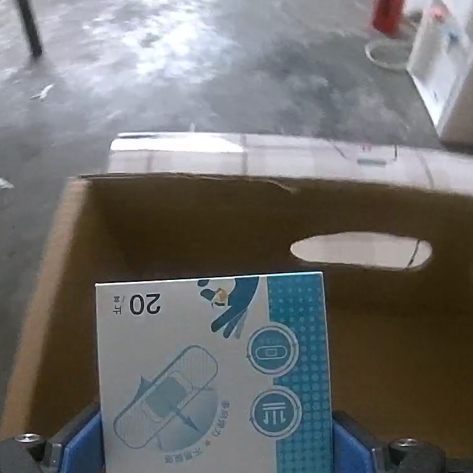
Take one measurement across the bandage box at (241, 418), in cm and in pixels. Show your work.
Actual size ≈ 5.8 cm
Edge pixels: (103, 426), (330, 414)
Size in pixels = √((330 - 103)² + (426 - 414)²) = 227 px
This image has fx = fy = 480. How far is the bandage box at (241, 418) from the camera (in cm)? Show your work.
Depth = focal length × actual size / size in pixels = 480 × 5.8 / 227 = 12.3 cm
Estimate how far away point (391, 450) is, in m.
0.095
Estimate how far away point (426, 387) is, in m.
0.261
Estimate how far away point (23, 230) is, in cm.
81.6
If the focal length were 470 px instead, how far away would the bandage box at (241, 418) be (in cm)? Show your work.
Depth = focal length × actual size / size in pixels = 470 × 5.8 / 227 = 12.0 cm
